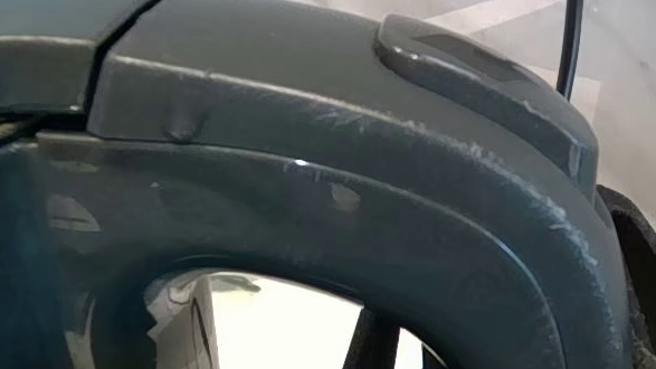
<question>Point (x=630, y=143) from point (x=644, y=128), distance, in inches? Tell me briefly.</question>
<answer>0.4 inches or so.</answer>
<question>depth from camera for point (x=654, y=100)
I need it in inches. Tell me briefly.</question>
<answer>Maybe 11.8 inches.</answer>
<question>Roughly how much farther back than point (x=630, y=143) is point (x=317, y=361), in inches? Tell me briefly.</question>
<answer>Close to 2.4 inches.</answer>
